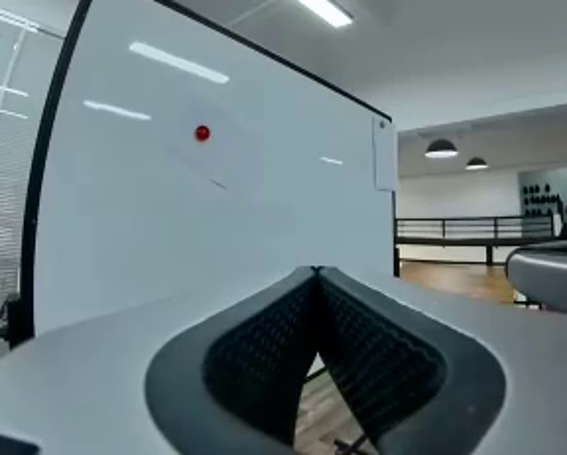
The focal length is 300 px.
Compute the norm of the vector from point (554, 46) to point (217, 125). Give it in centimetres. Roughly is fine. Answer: Looks like 355 cm.
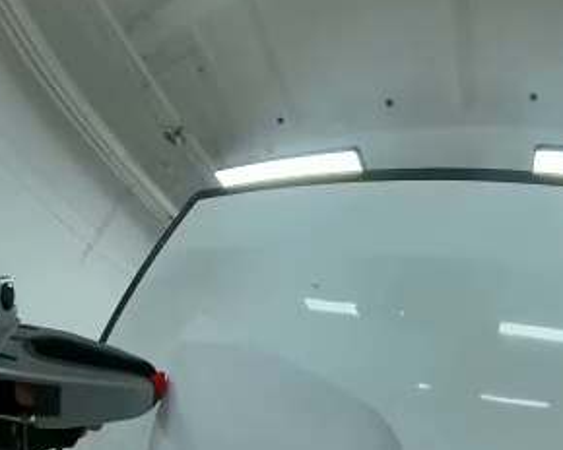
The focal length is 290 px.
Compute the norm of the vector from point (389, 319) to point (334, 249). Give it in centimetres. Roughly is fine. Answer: Looks like 10 cm.
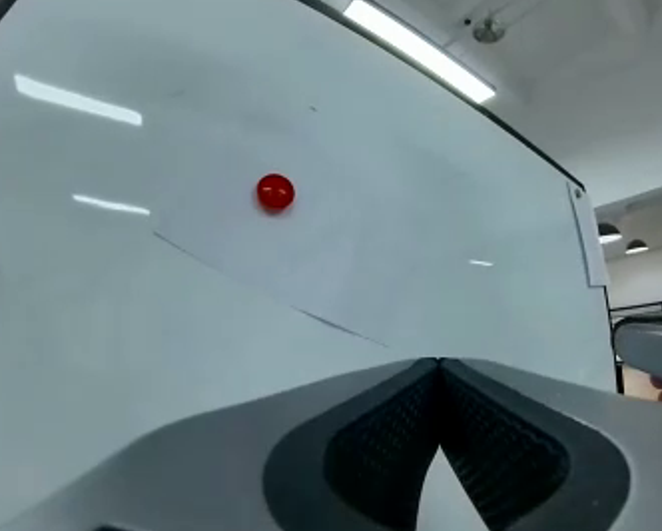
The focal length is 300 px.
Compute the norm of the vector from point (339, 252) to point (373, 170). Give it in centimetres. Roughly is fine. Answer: Looks like 10 cm.
